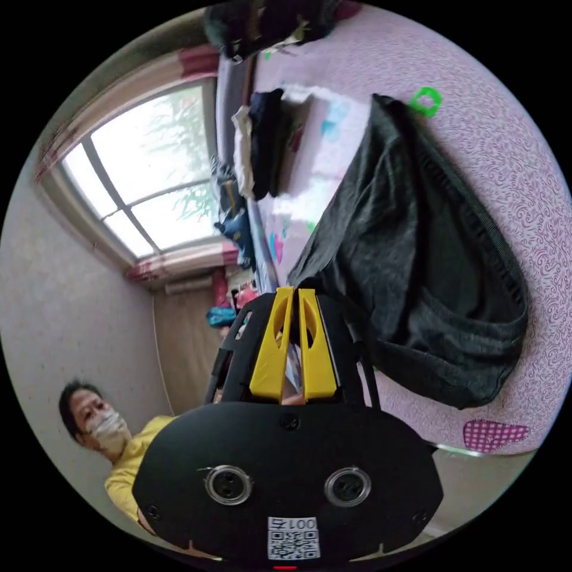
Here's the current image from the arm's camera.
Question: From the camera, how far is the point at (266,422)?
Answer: I'd say 0.044 m.

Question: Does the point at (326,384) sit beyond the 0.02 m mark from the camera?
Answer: Yes.

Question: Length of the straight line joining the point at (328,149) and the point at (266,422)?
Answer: About 0.353 m.

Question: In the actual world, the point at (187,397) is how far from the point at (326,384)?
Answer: Straight line: 3.129 m.

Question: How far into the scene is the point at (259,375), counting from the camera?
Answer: About 0.064 m.

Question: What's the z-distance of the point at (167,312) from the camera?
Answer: Estimated at 2.482 m.

